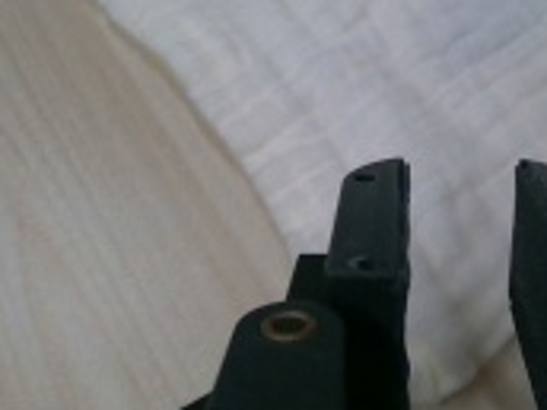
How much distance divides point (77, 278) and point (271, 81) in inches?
2.47

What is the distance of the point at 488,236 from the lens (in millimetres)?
138

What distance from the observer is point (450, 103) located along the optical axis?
153 mm

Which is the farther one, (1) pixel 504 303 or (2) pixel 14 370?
(2) pixel 14 370

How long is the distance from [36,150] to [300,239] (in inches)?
2.90

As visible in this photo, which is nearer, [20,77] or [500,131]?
[500,131]

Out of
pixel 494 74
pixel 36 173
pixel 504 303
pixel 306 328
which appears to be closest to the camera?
pixel 306 328

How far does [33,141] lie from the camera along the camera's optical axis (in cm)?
18.3

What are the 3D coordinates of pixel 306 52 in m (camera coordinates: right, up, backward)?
(0.009, 0.038, -0.170)

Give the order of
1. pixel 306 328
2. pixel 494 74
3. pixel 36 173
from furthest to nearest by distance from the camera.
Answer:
pixel 36 173 → pixel 494 74 → pixel 306 328

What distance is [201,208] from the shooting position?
6.33 inches

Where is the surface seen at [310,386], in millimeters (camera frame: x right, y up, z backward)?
(3, -16, -62)

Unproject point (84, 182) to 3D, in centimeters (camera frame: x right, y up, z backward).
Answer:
(-4.3, 0.6, -17.3)

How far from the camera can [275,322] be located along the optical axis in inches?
2.82

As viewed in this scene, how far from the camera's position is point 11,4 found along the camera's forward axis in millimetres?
206

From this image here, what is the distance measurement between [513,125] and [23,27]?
13.6 cm

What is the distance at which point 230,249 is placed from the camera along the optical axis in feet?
0.506

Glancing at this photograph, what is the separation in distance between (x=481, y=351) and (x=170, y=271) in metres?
0.069

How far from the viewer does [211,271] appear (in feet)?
0.504

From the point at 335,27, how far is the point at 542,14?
5.1 cm

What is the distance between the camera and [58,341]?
158 mm

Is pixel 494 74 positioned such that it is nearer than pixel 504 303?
No

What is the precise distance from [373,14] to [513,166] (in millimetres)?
54
